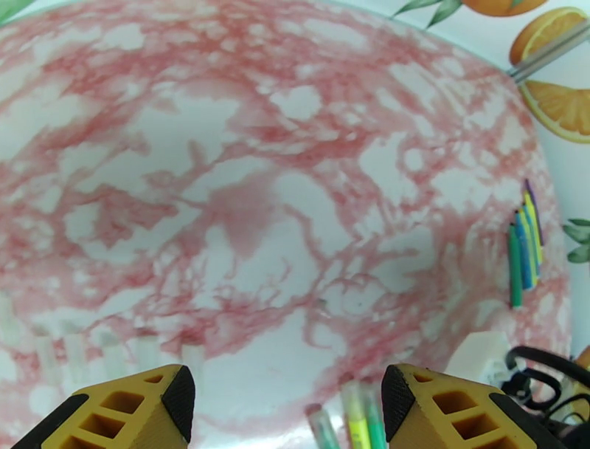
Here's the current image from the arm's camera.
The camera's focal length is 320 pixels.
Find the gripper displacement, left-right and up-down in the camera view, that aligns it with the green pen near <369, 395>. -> Right 7 cm / down 15 cm.
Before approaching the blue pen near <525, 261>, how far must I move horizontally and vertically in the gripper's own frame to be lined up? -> Right 34 cm / down 12 cm.
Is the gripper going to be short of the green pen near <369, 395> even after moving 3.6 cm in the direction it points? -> Yep.
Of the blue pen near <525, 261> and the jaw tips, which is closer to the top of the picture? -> The blue pen near <525, 261>.
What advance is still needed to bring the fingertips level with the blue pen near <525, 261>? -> 23 cm.
